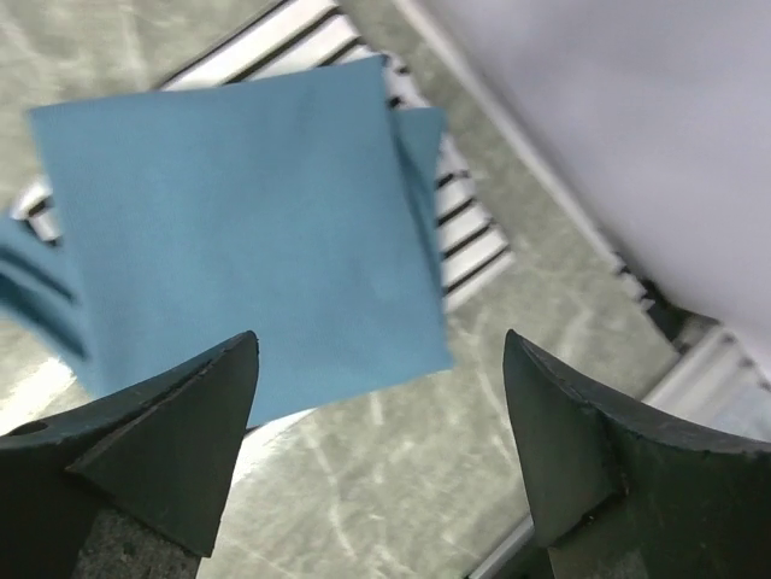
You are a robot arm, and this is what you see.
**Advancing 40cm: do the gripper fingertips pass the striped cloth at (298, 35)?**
yes

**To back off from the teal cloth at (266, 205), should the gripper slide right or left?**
right

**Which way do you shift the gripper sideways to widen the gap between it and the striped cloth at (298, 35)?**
right

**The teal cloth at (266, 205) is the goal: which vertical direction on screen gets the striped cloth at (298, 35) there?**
down

